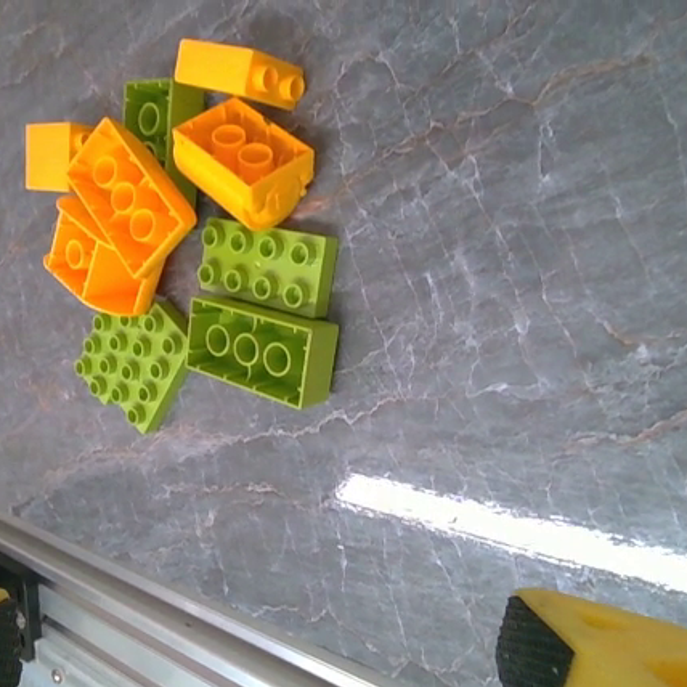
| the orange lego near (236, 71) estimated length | 5.0 cm |
